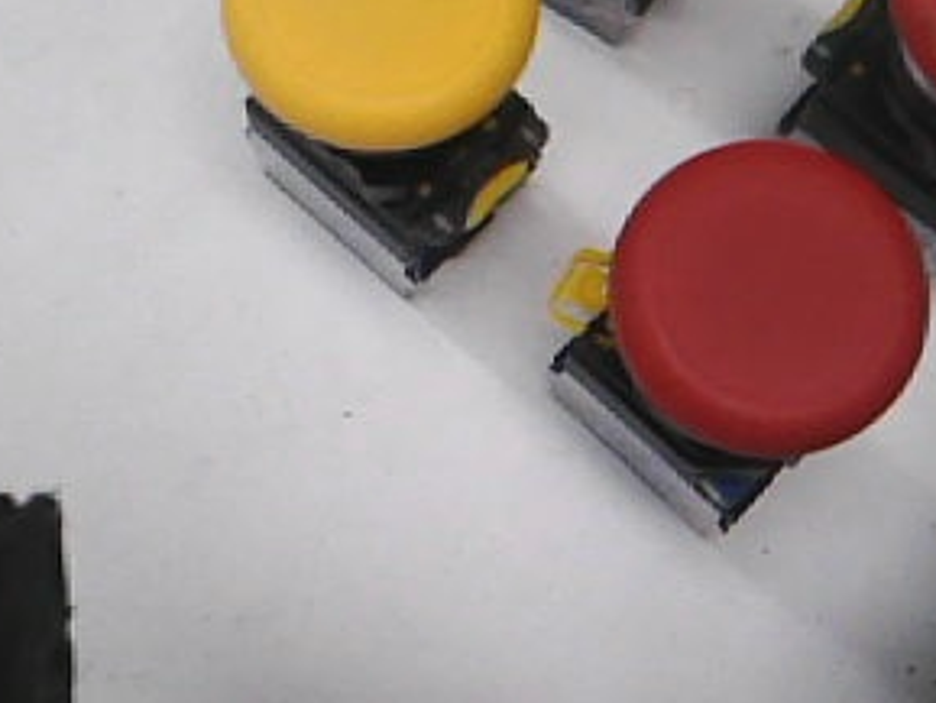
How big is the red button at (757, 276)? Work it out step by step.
Actual size ≈ 3.7 cm
Opposite edges: (697, 155), (839, 439)
Size in pixels = √((839 − 697)² + (439 − 155)²) = 318 px
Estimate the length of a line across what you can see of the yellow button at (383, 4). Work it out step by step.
Actual size ≈ 3.7 cm
Opposite edges: (225, 4), (536, 4)
Size in pixels = 536 − 225 = 311 px
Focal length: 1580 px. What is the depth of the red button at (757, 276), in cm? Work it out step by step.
Distance = focal length × actual size ÷ size in pixels = 1580 × 3.7 ÷ 318 = 18.4 cm
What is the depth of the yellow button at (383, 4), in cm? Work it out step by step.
Distance = focal length × actual size ÷ size in pixels = 1580 × 3.7 ÷ 311 = 18.8 cm
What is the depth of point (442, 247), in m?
0.230
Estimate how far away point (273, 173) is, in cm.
25.1
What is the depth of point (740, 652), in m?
0.244
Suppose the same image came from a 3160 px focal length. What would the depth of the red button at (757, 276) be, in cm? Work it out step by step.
Distance = focal length × actual size ÷ size in pixels = 3160 × 3.7 ÷ 318 = 36.8 cm
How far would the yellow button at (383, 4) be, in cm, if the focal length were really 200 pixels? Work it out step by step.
Distance = focal length × actual size ÷ size in pixels = 200 × 3.7 ÷ 311 = 2.4 cm
